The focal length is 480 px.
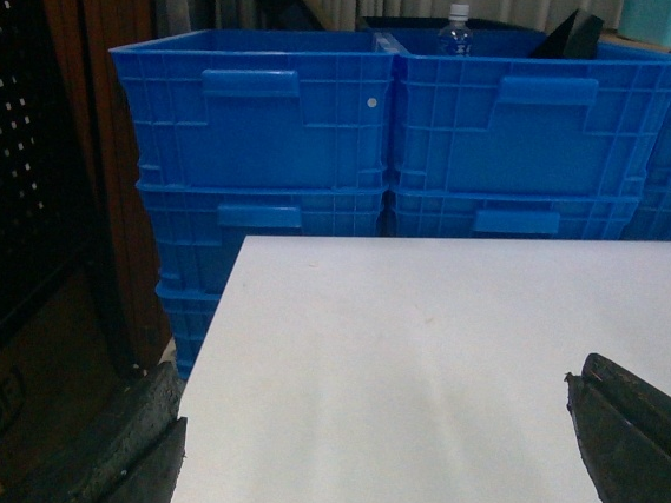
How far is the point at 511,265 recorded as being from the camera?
53.7 centimetres

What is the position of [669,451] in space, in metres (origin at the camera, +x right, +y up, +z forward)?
(0.053, -0.032, 0.074)

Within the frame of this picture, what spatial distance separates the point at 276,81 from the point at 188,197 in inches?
7.10

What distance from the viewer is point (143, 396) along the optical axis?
8.4 cm

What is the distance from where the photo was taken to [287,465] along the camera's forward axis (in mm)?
307

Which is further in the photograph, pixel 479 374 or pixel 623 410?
pixel 479 374

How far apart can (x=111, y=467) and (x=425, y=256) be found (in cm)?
50.3

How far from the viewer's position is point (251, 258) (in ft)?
1.783

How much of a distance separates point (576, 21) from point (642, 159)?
0.259 meters

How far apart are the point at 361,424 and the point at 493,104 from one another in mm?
381

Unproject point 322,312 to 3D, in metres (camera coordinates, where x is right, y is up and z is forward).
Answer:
(-0.012, -0.060, 0.461)

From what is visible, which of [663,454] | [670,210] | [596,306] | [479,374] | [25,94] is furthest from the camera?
[25,94]

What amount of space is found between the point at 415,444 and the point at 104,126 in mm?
935

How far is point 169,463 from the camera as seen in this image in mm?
90

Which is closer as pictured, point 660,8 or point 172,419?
point 172,419

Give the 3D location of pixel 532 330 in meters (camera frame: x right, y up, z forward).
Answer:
(0.183, -0.074, 0.440)

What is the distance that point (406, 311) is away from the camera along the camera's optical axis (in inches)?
18.27

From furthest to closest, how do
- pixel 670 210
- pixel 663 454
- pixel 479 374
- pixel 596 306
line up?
pixel 670 210 → pixel 596 306 → pixel 479 374 → pixel 663 454

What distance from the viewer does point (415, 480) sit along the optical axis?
0.975 feet

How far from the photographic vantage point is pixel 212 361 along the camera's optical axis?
1.304 ft

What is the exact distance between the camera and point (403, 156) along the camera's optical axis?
1.885ft

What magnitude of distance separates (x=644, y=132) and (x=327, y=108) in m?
0.364

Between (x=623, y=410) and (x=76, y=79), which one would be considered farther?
(x=76, y=79)
